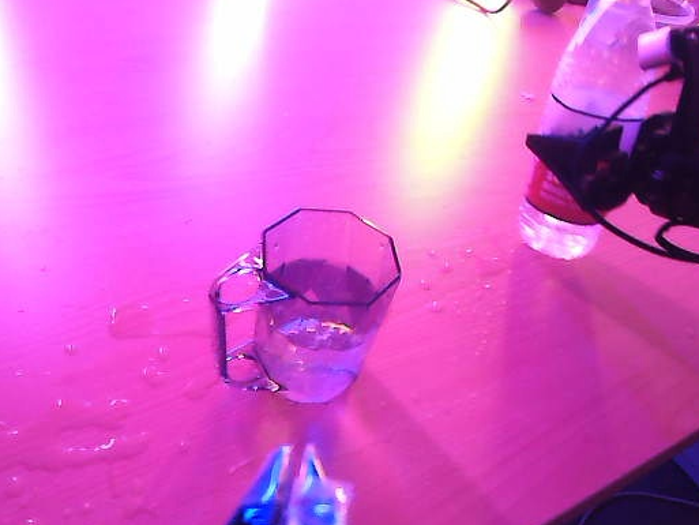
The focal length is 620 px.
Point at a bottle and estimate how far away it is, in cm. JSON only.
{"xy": [597, 74], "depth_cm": 43.6}
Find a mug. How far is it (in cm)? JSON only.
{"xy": [319, 282], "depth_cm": 39.0}
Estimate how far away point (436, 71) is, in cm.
80.5
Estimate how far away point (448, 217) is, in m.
0.568
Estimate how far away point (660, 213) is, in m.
0.423
